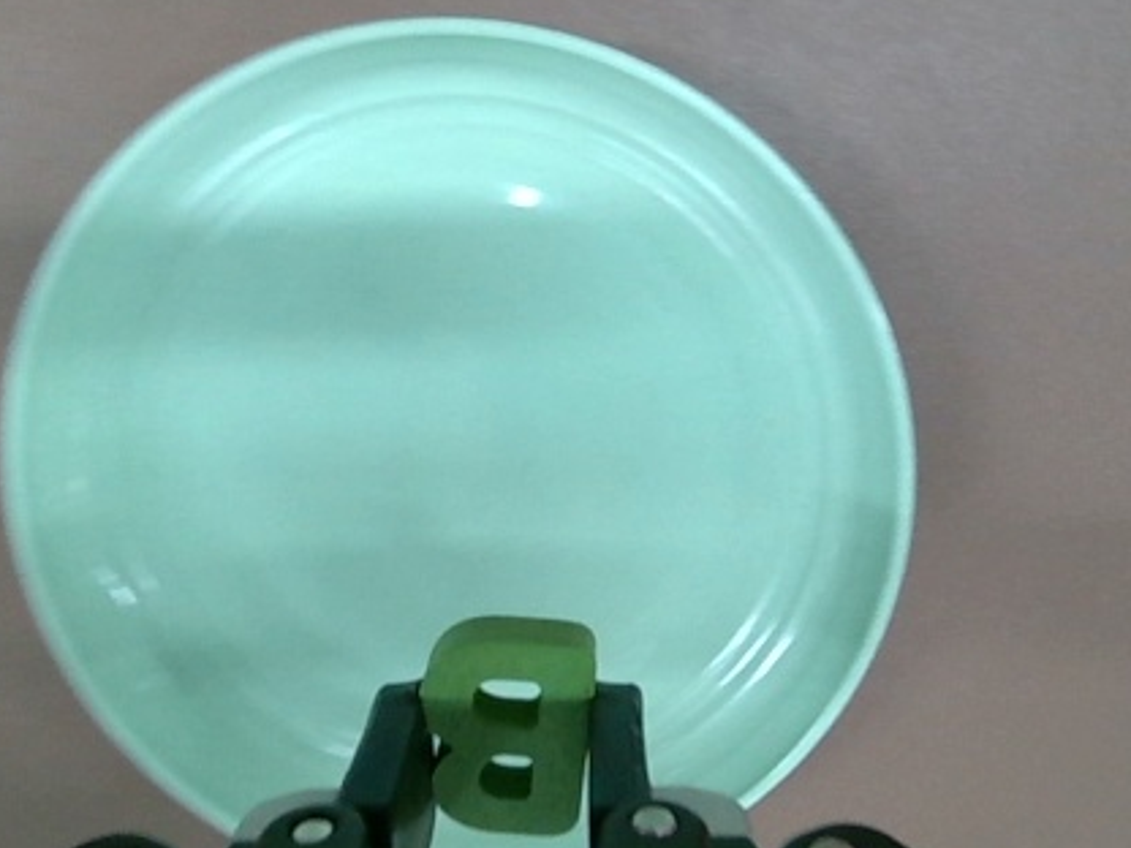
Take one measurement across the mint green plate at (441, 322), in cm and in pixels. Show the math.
Physical span: about 19.3 cm
Edges: (4, 440), (902, 393)
Apparent span = sqrt((902 - 4)^2 + (440 - 393)^2) = 899 px
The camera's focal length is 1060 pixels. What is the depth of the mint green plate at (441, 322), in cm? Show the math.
Distance = focal length * physical span / apparent span = 1060 * 19.3 / 899 = 22.8 cm
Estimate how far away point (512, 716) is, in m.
0.148
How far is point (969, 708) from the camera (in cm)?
25.8
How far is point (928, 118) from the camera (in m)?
0.233
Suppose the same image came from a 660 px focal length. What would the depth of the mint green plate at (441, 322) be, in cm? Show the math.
Distance = focal length * physical span / apparent span = 660 * 19.3 / 899 = 14.2 cm
